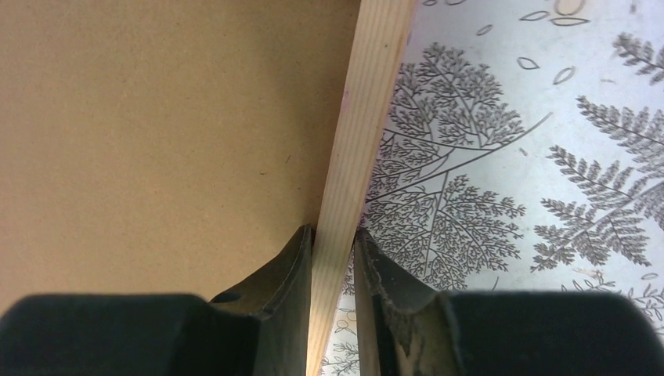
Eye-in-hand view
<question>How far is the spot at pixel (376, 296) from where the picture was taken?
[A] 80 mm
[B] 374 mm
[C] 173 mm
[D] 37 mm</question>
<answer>[A] 80 mm</answer>
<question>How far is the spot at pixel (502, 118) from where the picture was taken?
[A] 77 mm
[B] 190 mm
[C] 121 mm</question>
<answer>[C] 121 mm</answer>
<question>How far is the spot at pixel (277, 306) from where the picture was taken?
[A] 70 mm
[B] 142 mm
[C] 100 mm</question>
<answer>[A] 70 mm</answer>
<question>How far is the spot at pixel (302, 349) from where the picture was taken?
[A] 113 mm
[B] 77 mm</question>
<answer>[A] 113 mm</answer>
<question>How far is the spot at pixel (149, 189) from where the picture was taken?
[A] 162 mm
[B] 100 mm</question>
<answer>[A] 162 mm</answer>
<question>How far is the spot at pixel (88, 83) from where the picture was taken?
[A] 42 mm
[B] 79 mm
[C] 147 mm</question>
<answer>[C] 147 mm</answer>
